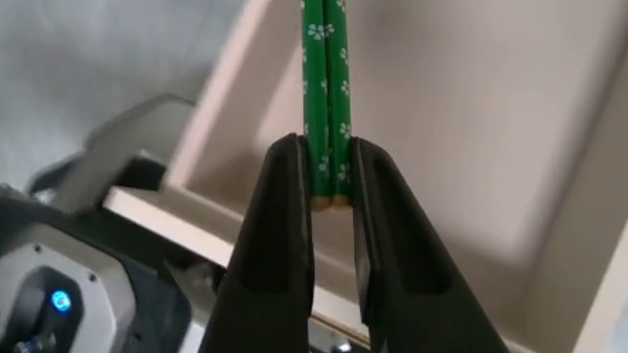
What's the distance from my viewpoint to pixel (0, 55)?
103.3 cm, roughly.
Tell me how far into the scene pixel (530, 84) sits, measured from the camera.
I'd say 47.7 cm.
Find the distance between pixel (200, 44) and the camera.
91.5 cm.
What's the distance to pixel (179, 323) from the camera position?
The camera is 38.2 cm from pixel (179, 323).
Is pixel (288, 60) nearer than 80 cm to the camera or not?
yes
Let me know whether pixel (505, 128) is farther from the camera than 20 cm.
yes
please estimate depth for pixel (172, 311)
38.1 cm from the camera.
How much is the distance from pixel (0, 55) to pixel (505, 128)?
I'd say 110.4 cm.
